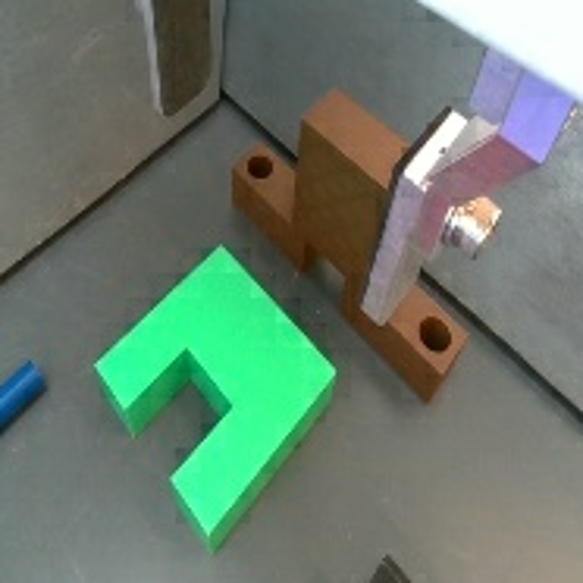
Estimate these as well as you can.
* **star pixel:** no star in this image
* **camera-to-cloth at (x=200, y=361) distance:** no cloth in this image
